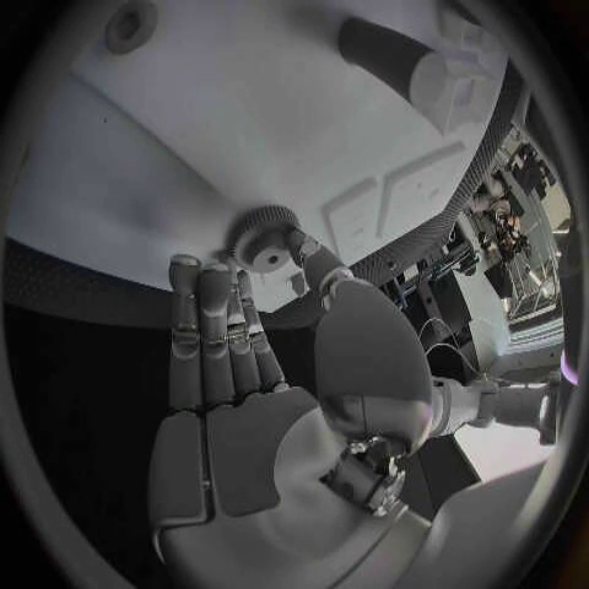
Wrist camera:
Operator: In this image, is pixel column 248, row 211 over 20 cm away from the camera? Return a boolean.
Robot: false
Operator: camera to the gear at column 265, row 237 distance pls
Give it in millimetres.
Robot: 124 mm or so.
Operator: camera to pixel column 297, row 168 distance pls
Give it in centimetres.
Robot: The camera is 9.1 cm from pixel column 297, row 168.
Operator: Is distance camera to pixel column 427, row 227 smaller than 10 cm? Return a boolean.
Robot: false
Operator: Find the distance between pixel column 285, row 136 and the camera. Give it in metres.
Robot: Approximately 0.066 m.
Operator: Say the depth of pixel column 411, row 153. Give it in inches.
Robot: The camera is 3.9 in from pixel column 411, row 153.
